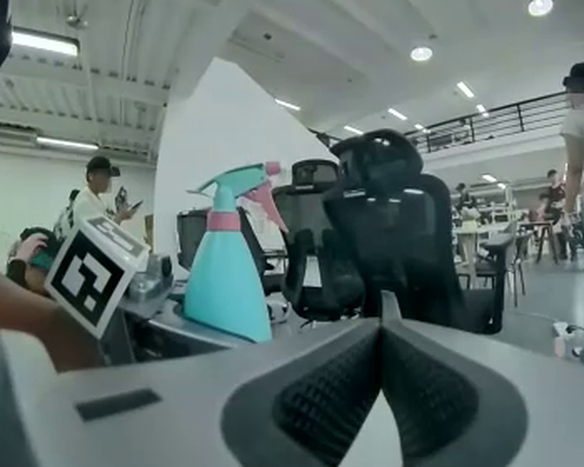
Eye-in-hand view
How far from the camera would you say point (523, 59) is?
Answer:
Relative to the camera, point (523, 59) sits at a depth of 2.77 m.
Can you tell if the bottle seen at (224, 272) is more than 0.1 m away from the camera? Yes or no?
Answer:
Yes.
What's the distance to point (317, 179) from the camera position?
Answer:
From the lens, point (317, 179) is about 1.29 m away.
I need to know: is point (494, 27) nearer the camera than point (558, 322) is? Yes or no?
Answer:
No.
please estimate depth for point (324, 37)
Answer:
The distance from the camera to point (324, 37) comes out to 4.09 m.
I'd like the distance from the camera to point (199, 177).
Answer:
From the viewpoint of this photo, point (199, 177) is 3.16 m away.
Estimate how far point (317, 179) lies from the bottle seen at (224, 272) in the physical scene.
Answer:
Going straight from the bottle seen at (224, 272) to point (317, 179) covers 1.11 m.
